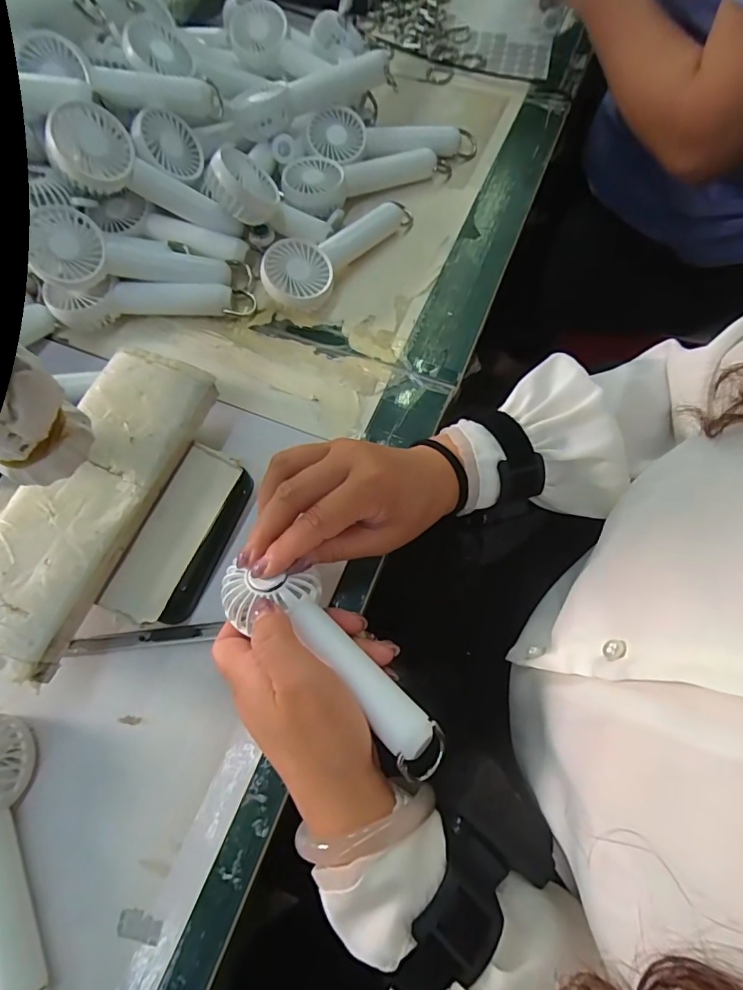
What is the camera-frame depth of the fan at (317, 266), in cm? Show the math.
Opposite edges: (278, 305), (393, 202)
Real size across the line of sight ≈ 13.4 cm
Size in pixels = √((393 − 278)² + (305 − 202)²) = 154 px
Focal length ≈ 480 px
Distance from the camera = focal length × real size ÷ size in pixels = 480 × 13.4 ÷ 154 = 41.8 cm
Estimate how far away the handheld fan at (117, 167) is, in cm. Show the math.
Opposite edges: (72, 102), (229, 235)
Real size across the line of sight ≈ 16.9 cm
Size in pixels = √((229 − 72)² + (235 − 102)²) = 206 px
Distance from the camera = focal length × real size ÷ size in pixels = 480 × 16.9 ÷ 206 = 39.4 cm
